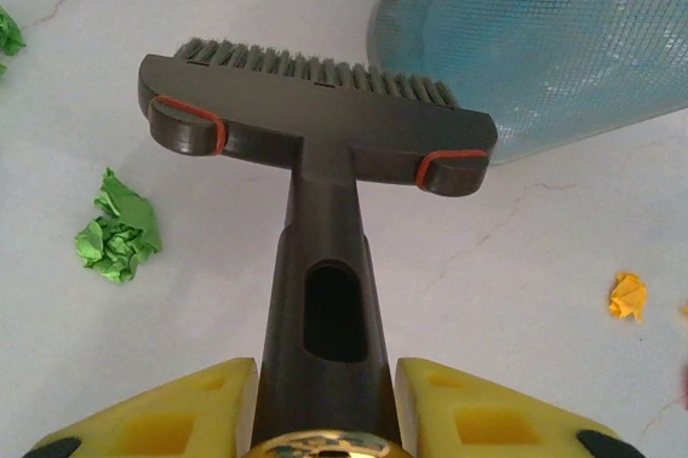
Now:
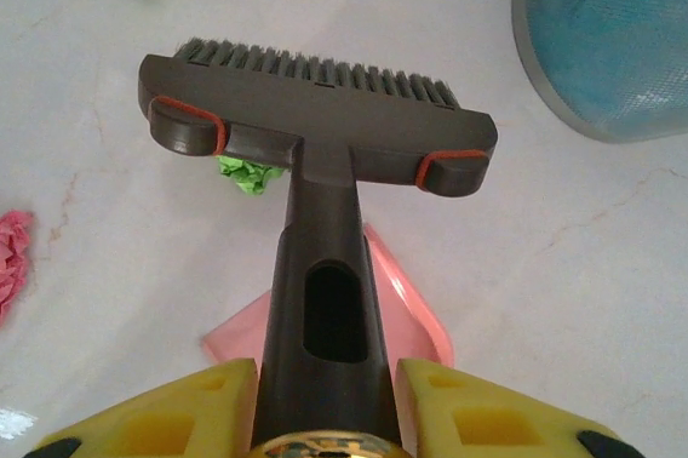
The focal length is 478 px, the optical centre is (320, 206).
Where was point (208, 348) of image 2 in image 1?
hidden
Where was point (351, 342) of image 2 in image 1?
on the gripper
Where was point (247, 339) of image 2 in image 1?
hidden
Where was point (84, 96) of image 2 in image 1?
out of view
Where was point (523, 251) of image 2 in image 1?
[414, 287]
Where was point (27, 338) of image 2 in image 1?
out of view
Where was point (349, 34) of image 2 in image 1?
hidden
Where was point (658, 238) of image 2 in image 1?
[542, 250]
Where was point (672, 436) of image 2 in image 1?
hidden
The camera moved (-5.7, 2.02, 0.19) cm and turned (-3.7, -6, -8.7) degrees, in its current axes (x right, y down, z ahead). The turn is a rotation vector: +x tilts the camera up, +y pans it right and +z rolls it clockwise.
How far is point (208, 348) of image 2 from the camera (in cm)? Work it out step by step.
Match in image 1: hidden, so can't triangulate
Depth ≈ 31.9 cm
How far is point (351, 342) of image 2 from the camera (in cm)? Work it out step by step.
Match in image 1: it moves with the camera, so can't triangulate
Depth ≈ 9.1 cm
